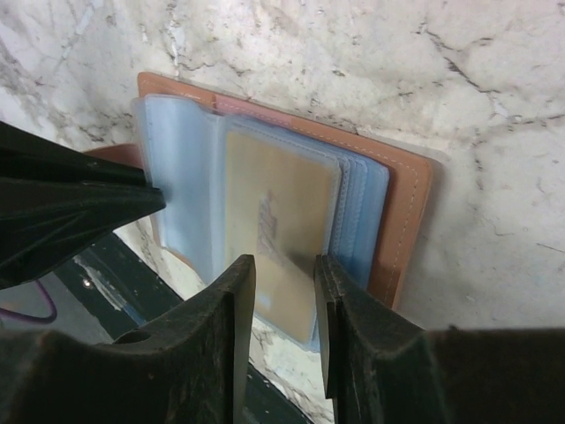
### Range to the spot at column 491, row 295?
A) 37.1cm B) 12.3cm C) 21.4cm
B

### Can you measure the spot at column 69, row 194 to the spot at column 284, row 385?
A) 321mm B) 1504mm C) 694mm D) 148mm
D

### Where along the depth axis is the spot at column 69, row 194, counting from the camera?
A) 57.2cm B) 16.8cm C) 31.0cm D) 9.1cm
B

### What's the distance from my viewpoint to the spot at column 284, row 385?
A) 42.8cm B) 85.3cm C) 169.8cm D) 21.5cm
D

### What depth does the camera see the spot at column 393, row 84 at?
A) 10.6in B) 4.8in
B

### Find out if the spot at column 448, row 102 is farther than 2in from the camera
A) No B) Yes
B

